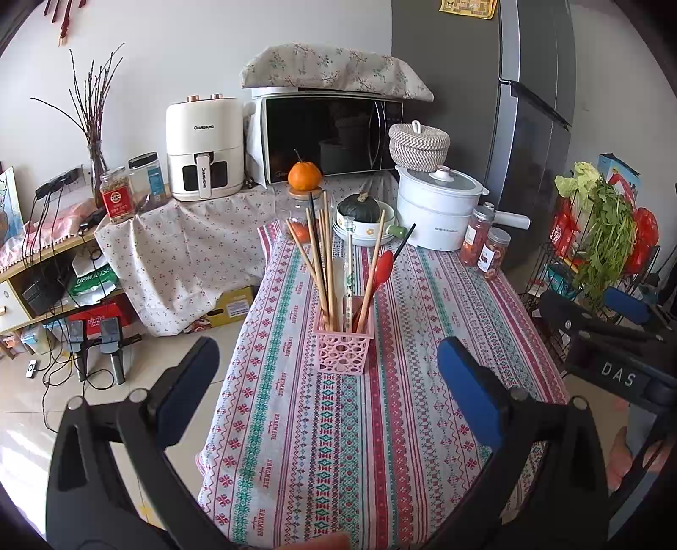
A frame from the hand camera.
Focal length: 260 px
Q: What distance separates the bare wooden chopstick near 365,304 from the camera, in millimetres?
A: 344 mm, roughly.
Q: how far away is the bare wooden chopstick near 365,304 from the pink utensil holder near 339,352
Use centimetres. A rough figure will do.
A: Around 7 cm, point to point.
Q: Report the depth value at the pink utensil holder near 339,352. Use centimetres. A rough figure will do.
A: Around 34 cm.
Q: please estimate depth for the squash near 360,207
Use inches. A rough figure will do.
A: Estimated at 24 in.
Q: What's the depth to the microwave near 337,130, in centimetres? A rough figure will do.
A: Approximately 68 cm.
